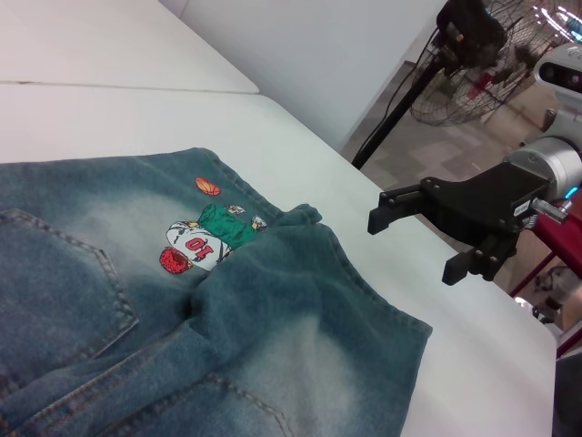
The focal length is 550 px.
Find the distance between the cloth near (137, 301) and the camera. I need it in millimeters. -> 367 mm.
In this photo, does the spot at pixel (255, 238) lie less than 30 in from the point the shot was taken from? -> Yes.
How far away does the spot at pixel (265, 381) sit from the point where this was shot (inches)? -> 14.6 in.
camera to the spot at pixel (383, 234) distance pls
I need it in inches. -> 28.3 in.
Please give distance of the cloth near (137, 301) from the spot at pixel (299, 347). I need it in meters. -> 0.126 m.
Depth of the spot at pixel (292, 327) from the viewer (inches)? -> 16.7 in.
